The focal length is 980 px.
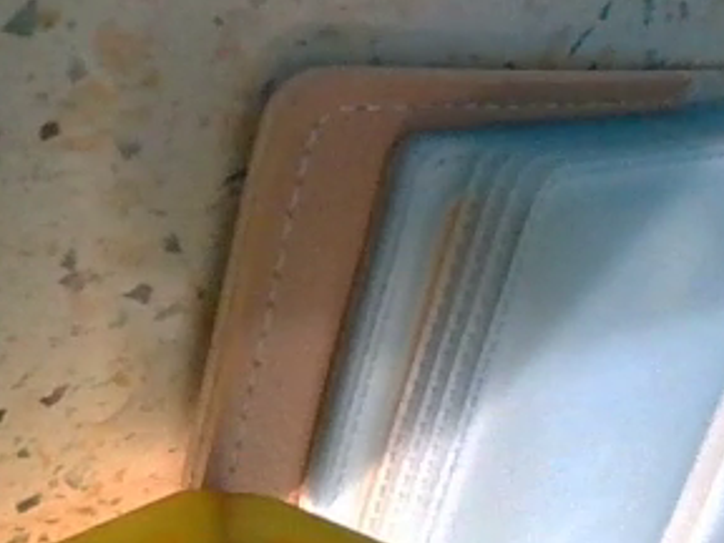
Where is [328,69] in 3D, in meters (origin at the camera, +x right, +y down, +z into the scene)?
(-0.003, -0.016, 0.079)

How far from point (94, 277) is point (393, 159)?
2.8 centimetres

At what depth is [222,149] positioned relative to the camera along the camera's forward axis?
0.261 feet

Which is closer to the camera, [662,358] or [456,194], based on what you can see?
[456,194]

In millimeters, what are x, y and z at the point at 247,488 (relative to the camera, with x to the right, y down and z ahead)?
(-11, 21, 95)

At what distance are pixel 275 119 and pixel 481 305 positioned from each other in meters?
0.028

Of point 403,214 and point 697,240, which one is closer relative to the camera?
point 403,214

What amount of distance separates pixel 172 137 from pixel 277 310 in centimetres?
1.9

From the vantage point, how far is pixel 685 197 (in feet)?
0.346

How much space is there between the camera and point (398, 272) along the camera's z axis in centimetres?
9.0

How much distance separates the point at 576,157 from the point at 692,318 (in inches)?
1.38

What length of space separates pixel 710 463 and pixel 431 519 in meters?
0.055

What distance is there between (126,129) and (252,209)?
0.013 meters

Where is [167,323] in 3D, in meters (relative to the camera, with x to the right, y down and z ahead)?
(-0.017, 0.004, 0.085)

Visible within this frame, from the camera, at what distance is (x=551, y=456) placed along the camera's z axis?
4.44 inches

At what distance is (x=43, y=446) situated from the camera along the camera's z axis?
0.082 metres

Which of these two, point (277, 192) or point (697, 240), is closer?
point (277, 192)

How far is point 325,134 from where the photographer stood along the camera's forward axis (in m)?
0.081

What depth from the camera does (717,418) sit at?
137 mm

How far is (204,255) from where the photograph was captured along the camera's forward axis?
8.4 centimetres

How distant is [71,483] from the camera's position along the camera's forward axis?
87 millimetres
